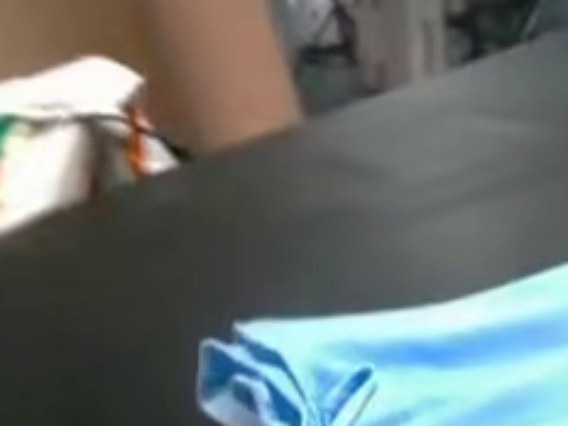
Input: how much further is pixel (x=488, y=126) than pixel (x=397, y=385) from the cam
Output: About 20.4cm.
Input: Which sits closer to the camera, pixel (x=451, y=108) or pixel (x=275, y=116), in this frame?
Output: Pixel (x=451, y=108).
Input: Report the depth value at pixel (x=356, y=82).
Output: About 343.8cm.
Input: Distance, pixel (x=451, y=108) to pixel (x=530, y=299)?
Output: About 24.6cm.
Input: Which is farther out, pixel (x=530, y=299) or pixel (x=130, y=204)?
Output: Pixel (x=130, y=204).
Input: Report the point-to-point distance between pixel (x=397, y=385) and pixel (x=488, y=126).
Output: About 24.6cm.
